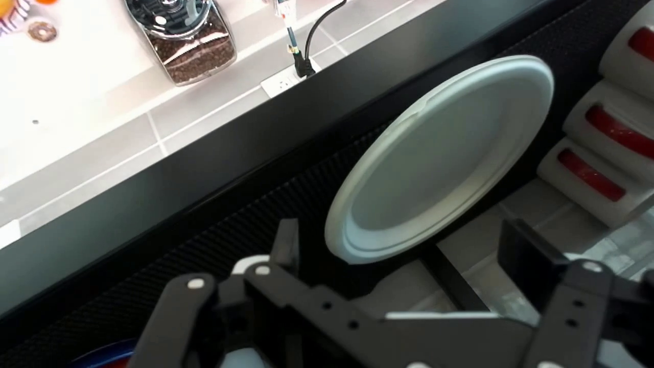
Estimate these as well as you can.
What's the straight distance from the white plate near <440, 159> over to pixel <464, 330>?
~22.2cm
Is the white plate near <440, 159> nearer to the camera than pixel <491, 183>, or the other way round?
the white plate near <440, 159>
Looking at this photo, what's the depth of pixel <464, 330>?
~9.0cm
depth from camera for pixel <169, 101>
~78.3cm
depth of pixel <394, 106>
~23.9cm
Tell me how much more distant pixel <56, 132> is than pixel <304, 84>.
~53.9cm
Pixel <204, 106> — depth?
~76.1cm
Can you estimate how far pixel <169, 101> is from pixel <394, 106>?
~67.2cm
